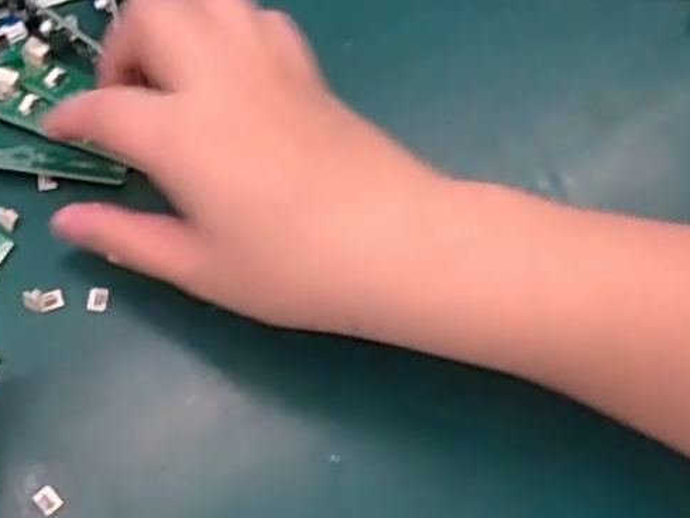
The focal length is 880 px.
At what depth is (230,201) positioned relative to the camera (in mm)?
245

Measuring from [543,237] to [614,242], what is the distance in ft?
0.069

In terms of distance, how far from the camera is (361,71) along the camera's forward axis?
1.153 ft

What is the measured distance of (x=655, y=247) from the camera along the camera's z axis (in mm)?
269

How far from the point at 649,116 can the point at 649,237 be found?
0.358ft

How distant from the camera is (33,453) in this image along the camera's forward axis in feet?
0.884

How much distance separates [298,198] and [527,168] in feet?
0.424

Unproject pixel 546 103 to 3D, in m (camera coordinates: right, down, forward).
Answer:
(0.076, -0.059, 0.357)

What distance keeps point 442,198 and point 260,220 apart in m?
0.055

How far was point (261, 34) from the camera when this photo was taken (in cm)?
27.5

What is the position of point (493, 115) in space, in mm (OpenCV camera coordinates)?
(54, -54, 348)

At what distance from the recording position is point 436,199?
0.261 metres

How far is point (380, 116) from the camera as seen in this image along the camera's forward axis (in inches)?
13.56

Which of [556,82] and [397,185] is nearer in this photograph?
[397,185]

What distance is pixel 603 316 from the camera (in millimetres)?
263

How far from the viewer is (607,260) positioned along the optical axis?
0.867 feet

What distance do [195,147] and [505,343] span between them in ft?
0.343

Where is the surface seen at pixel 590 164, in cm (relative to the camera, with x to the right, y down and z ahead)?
(9.1, -3.5, 35.1)

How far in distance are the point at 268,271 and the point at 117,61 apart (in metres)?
0.093
